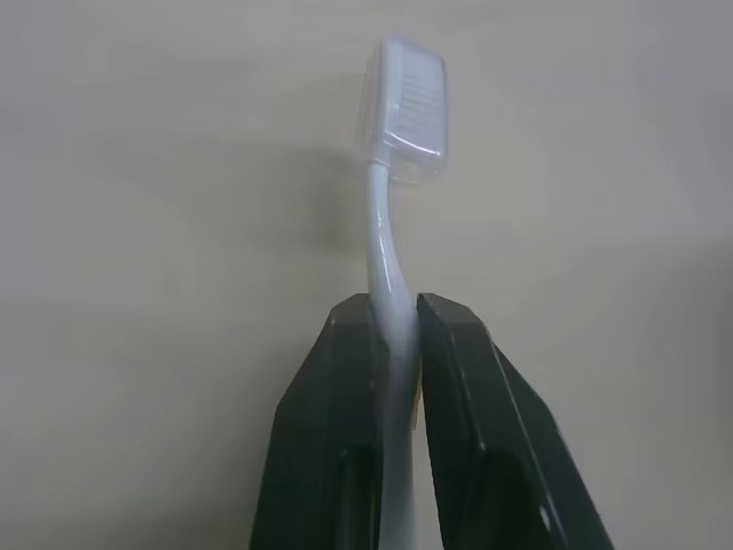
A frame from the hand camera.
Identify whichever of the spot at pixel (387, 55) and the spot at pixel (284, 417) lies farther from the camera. The spot at pixel (387, 55)
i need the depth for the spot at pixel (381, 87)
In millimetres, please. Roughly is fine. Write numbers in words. One hundred fifteen millimetres
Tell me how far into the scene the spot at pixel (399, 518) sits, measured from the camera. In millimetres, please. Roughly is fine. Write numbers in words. Seventy-nine millimetres
